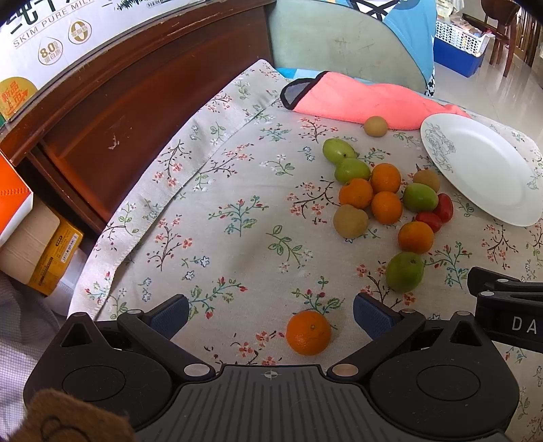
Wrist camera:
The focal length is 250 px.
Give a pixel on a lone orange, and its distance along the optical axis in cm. x=308, y=332, 15.6 cm
